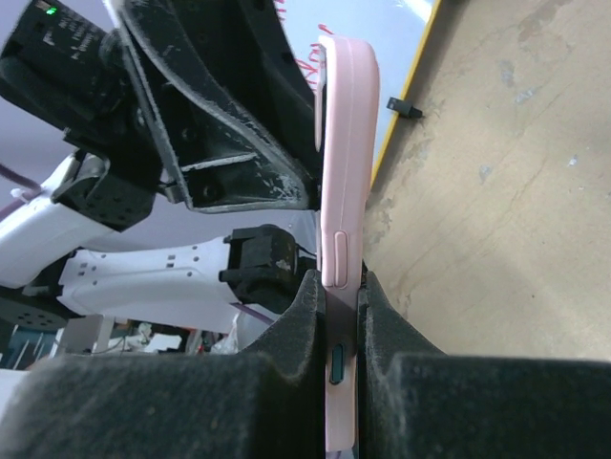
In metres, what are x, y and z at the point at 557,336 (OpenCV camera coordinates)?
(0.161, 0.068, 0.249)

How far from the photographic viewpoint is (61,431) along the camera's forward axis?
32 millimetres

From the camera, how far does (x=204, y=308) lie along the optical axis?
3.486 ft

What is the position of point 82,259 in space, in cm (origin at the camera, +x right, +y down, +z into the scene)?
(-25.0, 3.4, 49.2)

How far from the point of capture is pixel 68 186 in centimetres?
32.9

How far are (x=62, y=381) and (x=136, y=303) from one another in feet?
1.622

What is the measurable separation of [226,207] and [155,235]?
609 mm

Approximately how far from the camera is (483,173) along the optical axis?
0.351 meters

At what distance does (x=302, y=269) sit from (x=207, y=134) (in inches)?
11.81

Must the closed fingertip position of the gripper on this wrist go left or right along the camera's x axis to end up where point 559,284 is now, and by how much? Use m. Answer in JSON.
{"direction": "right", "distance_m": 0.154}

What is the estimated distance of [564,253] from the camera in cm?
25.8

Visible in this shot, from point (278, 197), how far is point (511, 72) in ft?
0.928

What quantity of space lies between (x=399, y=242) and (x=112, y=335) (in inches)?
40.03

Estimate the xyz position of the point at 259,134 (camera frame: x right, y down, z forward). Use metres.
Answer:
(-0.019, -0.040, 0.177)

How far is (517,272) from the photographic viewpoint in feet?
0.954

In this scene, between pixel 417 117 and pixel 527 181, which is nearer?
pixel 527 181

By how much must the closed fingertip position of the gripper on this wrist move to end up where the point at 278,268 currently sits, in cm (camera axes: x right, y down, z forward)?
(-4.2, 2.4, 30.0)

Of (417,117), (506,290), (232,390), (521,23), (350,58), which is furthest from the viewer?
(417,117)

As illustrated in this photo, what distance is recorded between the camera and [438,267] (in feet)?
1.238

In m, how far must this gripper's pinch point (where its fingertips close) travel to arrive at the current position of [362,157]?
0.057

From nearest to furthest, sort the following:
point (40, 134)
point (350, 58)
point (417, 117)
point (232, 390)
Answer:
point (232, 390) → point (350, 58) → point (417, 117) → point (40, 134)

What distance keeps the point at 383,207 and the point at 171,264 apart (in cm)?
25.3

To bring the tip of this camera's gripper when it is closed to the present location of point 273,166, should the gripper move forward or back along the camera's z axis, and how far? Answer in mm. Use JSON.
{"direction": "forward", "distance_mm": 31}

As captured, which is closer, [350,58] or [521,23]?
[350,58]

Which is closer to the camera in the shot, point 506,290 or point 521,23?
point 506,290

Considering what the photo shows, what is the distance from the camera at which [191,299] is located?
19.00 inches

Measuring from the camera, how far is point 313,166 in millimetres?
195
